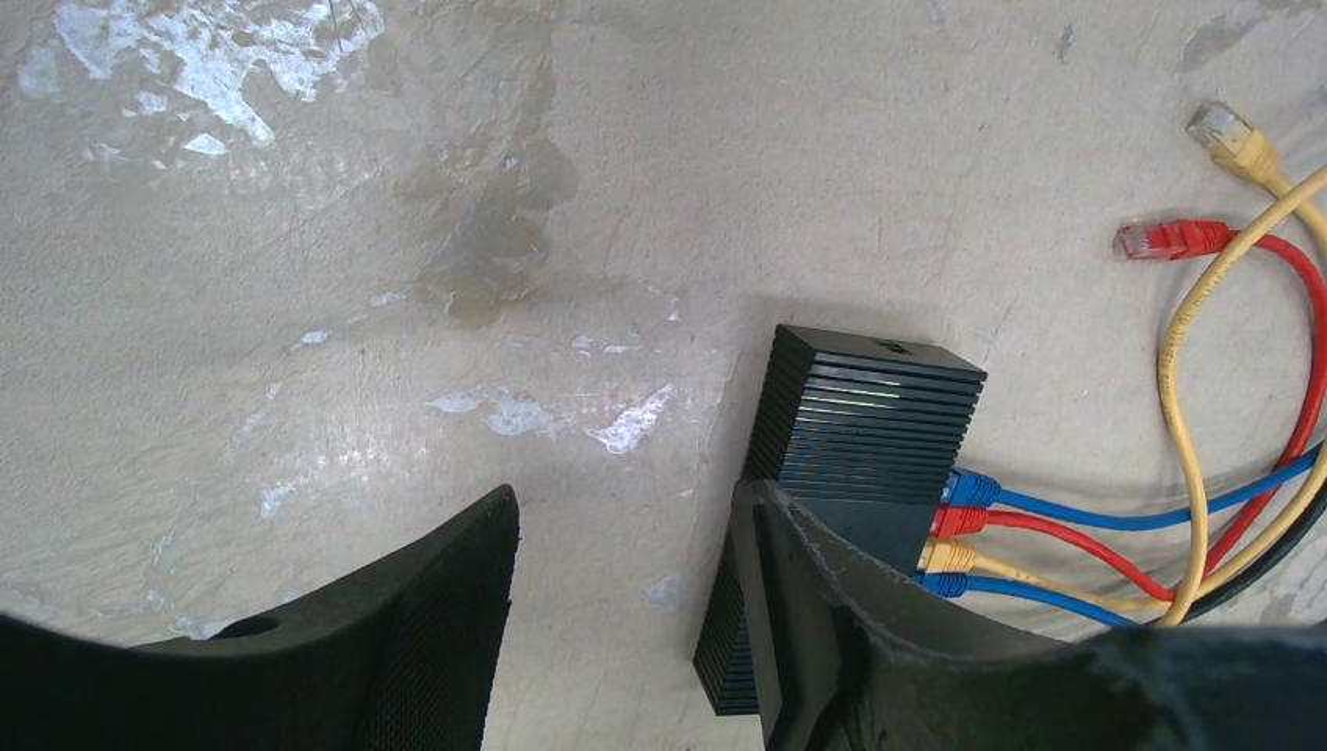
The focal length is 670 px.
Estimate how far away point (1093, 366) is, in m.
0.27
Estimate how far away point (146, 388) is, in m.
0.18
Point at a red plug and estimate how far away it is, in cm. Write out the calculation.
Position in the image: (1186, 238)
Opposite edges: (1114, 240), (1229, 240)
Size in pixels = 1229 − 1114 = 115 px
Physical size ≈ 4.5 cm
Distance from the camera = focal length × physical size ÷ size in pixels = 670 × 4.5 ÷ 115 = 26.2 cm
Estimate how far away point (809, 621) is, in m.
0.10
